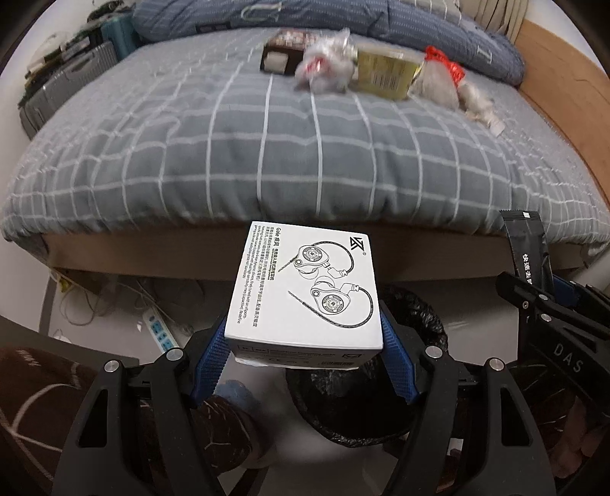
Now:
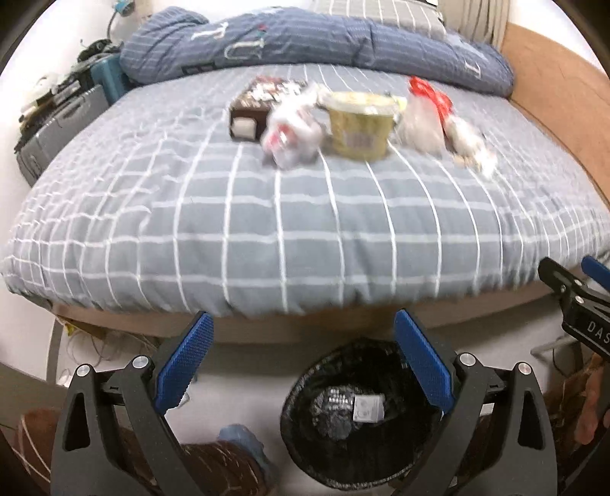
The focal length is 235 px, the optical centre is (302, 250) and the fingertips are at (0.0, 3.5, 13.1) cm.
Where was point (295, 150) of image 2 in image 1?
[328, 80]
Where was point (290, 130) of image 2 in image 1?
[325, 62]
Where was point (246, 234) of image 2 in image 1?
[284, 135]
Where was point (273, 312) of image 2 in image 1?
[305, 212]
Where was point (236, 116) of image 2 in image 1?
[270, 51]
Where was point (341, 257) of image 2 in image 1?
[374, 164]
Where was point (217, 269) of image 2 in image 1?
[252, 165]
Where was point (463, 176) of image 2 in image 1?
[474, 127]
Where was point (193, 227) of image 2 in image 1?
[229, 128]
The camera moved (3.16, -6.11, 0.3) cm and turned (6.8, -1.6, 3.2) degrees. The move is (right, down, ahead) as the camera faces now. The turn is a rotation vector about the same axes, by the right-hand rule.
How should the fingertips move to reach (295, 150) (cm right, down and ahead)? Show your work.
Same point in image 1: (328, 80)
Lens distortion: too large to triangulate
Depth by eye ≈ 22.3 cm
Right of the camera ≈ -0.7 cm
Down from the camera ≈ -10.1 cm
Offset = (right, down, depth) − fingertips = (-0.7, -10.1, 22.3) − (0.0, 3.5, 13.1) = (-0.7, -13.6, 9.2) cm
Between the fingers? no
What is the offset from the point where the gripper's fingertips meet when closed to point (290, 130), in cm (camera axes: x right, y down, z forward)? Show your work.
Same point in image 1: (325, 62)
Lens distortion: too large to triangulate
Depth by eye ≈ 21.1 cm
Right of the camera ≈ -1.2 cm
Down from the camera ≈ -11.9 cm
Offset = (right, down, depth) − fingertips = (-1.2, -11.9, 21.1) − (0.0, 3.5, 13.1) = (-1.2, -15.4, 8.0) cm
Between the fingers? no
